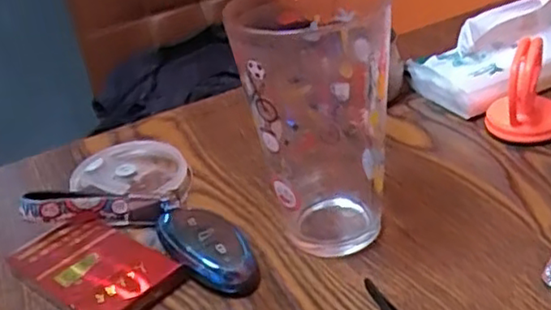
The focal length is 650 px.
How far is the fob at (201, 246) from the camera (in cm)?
38.4
